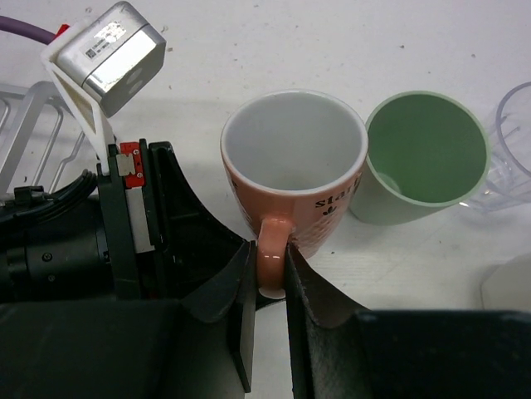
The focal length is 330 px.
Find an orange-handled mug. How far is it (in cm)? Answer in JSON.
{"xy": [294, 145], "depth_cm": 18.2}
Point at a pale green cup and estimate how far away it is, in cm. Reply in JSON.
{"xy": [428, 160], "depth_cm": 24.5}
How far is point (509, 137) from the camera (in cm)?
28.4
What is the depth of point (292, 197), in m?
0.141
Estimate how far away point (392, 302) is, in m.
0.272
